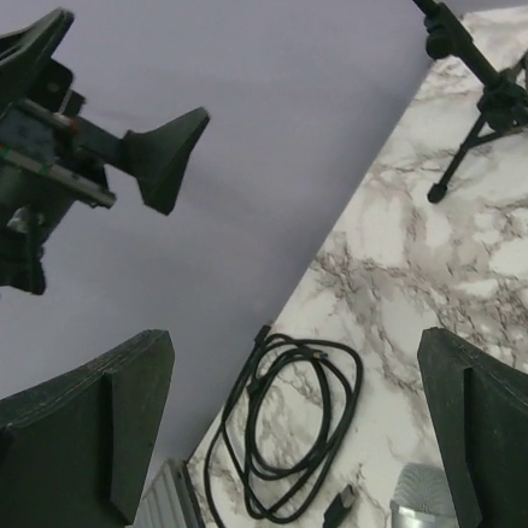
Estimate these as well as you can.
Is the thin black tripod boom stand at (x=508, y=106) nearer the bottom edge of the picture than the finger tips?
no
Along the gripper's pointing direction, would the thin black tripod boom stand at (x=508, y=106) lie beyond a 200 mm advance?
yes
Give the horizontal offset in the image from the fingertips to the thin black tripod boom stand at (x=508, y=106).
right by 6.8 in
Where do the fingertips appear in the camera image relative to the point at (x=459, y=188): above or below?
below
